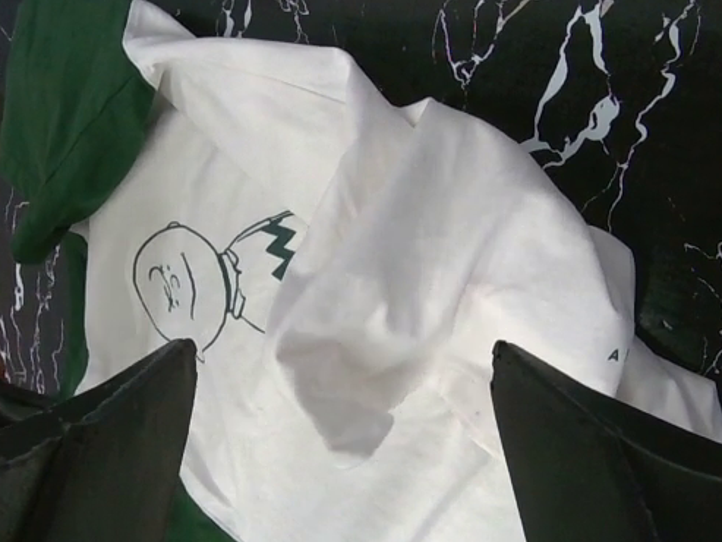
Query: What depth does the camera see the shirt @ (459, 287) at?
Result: Depth: 260 mm.
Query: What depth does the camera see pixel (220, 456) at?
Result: Depth: 424 mm.
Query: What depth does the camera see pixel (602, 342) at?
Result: Depth: 232 mm.
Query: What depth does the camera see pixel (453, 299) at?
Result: Depth: 261 mm.
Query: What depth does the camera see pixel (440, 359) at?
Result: Depth: 281 mm.
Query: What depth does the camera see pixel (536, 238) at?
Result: Depth: 244 mm.
